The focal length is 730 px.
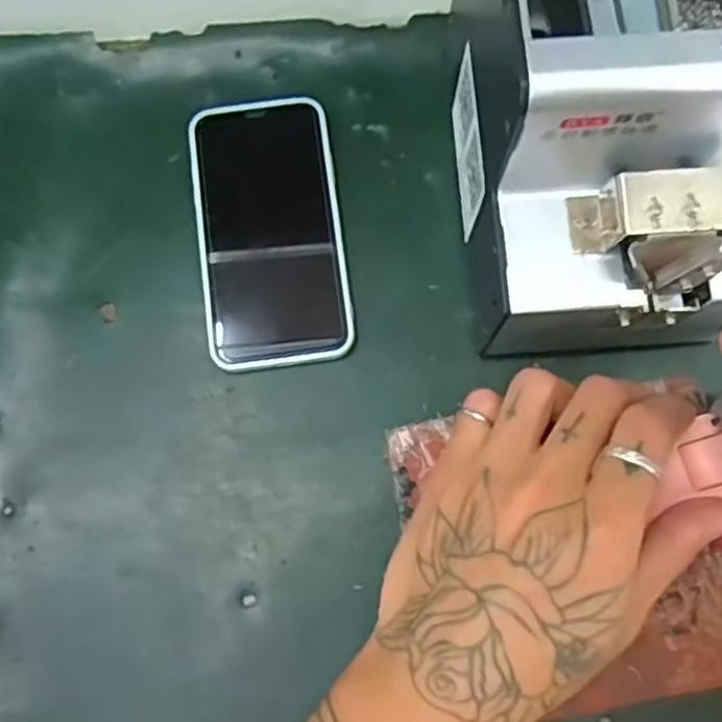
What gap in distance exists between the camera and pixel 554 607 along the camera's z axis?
25.4cm

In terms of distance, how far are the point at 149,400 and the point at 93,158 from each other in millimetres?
140

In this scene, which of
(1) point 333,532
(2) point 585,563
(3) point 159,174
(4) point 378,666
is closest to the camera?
(2) point 585,563

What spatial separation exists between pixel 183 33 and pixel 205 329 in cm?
17.1

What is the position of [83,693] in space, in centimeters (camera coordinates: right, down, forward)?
(-13.3, 16.0, 35.2)

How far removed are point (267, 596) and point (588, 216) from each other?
23.0cm

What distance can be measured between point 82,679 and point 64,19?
354mm

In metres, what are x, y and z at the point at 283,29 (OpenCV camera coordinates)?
(-0.044, -0.187, 0.413)

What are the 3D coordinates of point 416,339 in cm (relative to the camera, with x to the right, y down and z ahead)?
(2.9, -1.1, 37.8)

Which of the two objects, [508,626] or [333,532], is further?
[333,532]

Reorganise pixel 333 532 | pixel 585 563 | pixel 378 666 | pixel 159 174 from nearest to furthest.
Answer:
pixel 585 563 < pixel 378 666 < pixel 333 532 < pixel 159 174

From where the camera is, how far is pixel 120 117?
0.41 m

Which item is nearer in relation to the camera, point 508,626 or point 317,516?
point 508,626

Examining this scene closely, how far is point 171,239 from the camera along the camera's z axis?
38.6cm

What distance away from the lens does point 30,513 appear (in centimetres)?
36.5

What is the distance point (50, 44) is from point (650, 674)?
1.446 ft

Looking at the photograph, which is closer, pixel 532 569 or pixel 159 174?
pixel 532 569

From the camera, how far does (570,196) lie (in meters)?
0.31

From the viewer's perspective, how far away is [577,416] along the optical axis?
276 millimetres

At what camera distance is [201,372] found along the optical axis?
1.224ft

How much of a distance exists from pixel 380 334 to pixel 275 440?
76 mm

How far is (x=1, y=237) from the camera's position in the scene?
1.301 feet

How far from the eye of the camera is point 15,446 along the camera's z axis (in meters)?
0.37
